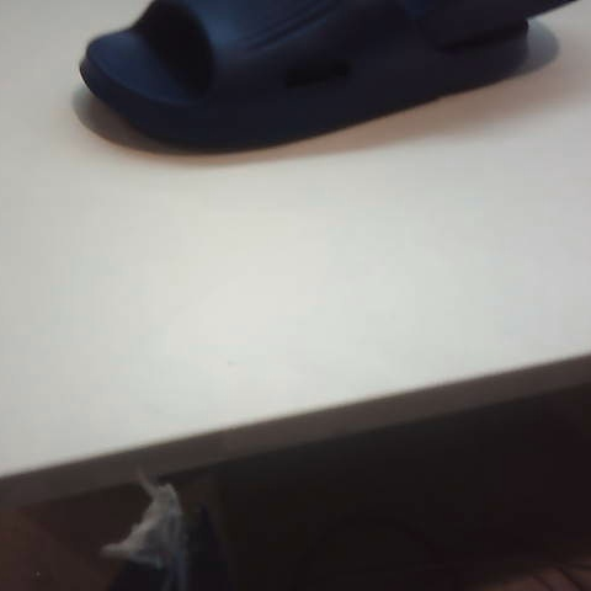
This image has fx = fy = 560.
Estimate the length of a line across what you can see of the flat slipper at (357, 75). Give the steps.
Actual size ≈ 26.0 cm
Opposite edges: (81, 75), (511, 75)
Size in pixels = 511 - 81 = 430 px
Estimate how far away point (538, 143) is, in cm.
30.0
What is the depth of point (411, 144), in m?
0.297
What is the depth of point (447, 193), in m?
0.269
